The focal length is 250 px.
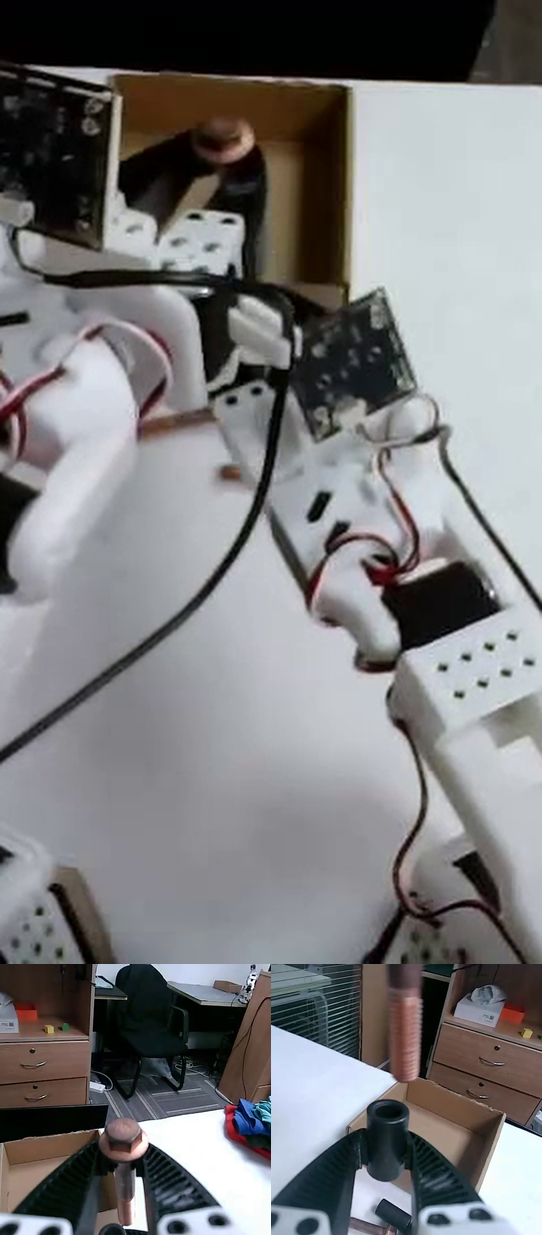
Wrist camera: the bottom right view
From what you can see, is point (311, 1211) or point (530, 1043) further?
point (530, 1043)

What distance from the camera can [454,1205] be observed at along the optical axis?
0.269ft

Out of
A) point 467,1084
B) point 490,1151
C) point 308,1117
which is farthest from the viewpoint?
point 467,1084

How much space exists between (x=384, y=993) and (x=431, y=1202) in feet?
4.297

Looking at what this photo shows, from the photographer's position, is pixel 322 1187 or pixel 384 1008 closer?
pixel 322 1187

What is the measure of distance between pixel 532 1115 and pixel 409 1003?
1281 millimetres

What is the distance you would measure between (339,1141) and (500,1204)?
0.247 metres

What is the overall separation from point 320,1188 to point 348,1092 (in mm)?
335

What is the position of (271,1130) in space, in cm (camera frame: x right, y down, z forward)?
(-17.4, 4.0, 32.0)

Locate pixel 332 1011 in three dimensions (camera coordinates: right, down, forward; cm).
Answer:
(-31.4, -37.7, 107.6)

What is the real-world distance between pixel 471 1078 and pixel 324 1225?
124.1 cm

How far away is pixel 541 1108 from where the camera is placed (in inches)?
71.83

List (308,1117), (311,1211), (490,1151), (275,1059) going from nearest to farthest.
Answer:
(311,1211)
(490,1151)
(308,1117)
(275,1059)

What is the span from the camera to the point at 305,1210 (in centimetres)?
7.7

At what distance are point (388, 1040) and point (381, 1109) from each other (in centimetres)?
137.3

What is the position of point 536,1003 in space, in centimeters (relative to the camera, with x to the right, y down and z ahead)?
(62.4, -46.5, 126.5)

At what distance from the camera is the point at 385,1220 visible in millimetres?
249

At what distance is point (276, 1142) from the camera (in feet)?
1.006

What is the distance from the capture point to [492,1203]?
11.67 inches

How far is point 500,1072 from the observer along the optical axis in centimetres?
117.6

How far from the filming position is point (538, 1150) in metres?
0.383

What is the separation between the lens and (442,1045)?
48.40 inches

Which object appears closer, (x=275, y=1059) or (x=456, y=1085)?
(x=275, y=1059)
